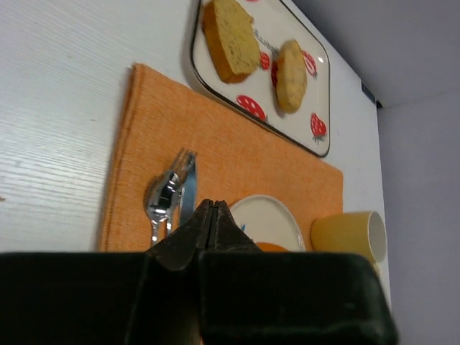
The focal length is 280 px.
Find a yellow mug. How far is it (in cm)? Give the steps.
Position in the image: (358, 233)
Opposite edges: (311, 237), (386, 237)
Apparent size = 386 - 311 = 75 px
Real size ≈ 12.1 cm
Distance from the camera = focal length * real size / apparent size = 280 * 12.1 / 75 = 45.2 cm
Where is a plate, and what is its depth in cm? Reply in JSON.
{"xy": [275, 25], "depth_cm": 51.3}
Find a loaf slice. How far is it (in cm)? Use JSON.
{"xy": [232, 43], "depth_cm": 38.5}
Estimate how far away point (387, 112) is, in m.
0.91
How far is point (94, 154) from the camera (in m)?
0.27
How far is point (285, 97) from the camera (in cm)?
45.8
